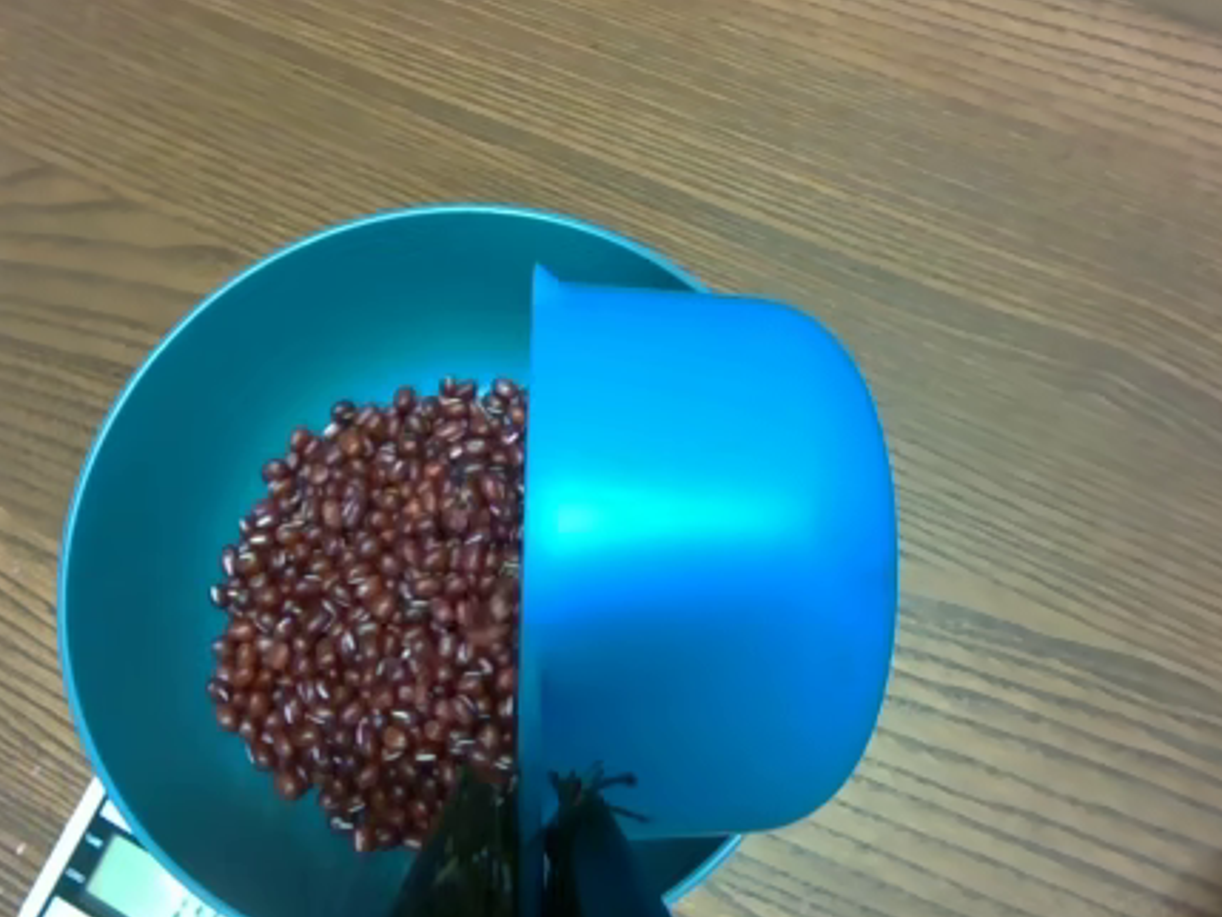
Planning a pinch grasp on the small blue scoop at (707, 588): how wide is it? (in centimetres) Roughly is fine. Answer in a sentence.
The estimated width of the small blue scoop at (707, 588) is 4 cm.
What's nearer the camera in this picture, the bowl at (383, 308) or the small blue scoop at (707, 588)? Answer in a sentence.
In this photo, of the bowl at (383, 308) and the small blue scoop at (707, 588), the one closer to the camera is the small blue scoop.
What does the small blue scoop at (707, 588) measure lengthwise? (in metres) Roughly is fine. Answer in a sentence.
The physical length of the small blue scoop at (707, 588) comes to roughly 0.07 m.
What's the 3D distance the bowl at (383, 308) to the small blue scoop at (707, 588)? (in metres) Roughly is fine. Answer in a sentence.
The vector from the bowl at (383, 308) to the small blue scoop at (707, 588) has a length of 0.16 m.
